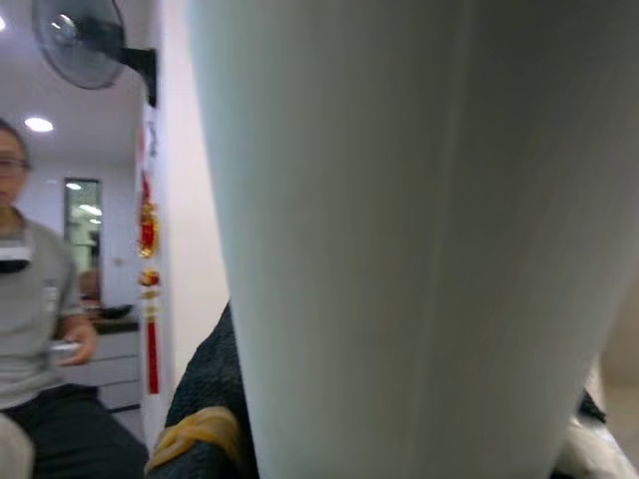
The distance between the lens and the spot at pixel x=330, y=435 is 0.06 metres.
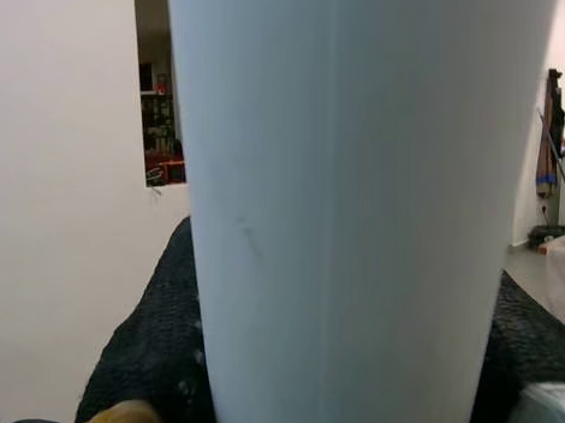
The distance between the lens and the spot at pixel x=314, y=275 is 0.06 metres.
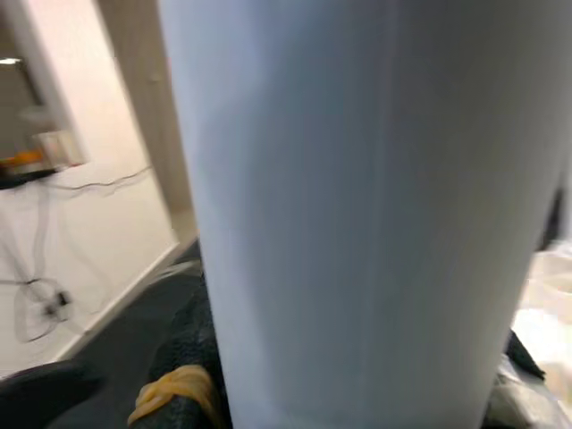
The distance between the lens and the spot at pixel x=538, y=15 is 0.04 metres.
